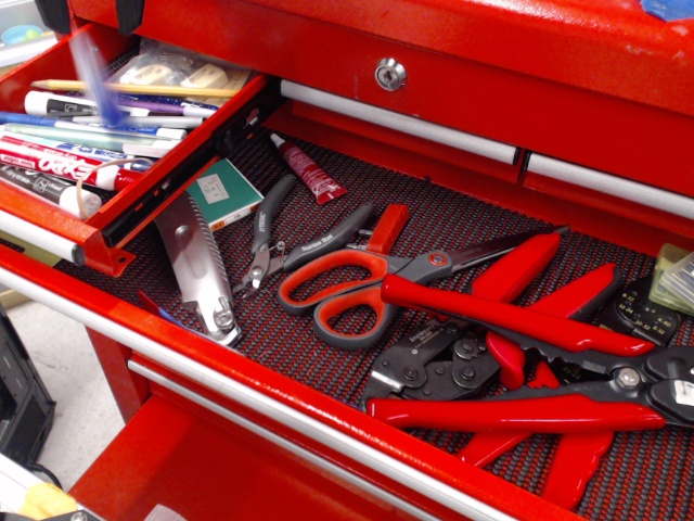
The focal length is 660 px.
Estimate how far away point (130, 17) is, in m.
0.34
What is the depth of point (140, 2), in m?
0.34
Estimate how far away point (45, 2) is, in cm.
32.2
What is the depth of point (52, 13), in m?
0.33
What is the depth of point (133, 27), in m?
0.34
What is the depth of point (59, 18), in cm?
33.0
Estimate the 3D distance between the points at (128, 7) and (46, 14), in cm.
4.0
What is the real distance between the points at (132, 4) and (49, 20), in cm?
4.1
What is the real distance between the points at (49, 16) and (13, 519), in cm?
23.3
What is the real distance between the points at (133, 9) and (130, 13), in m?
0.003
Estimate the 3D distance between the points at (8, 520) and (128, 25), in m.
0.24
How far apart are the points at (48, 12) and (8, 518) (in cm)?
23.4
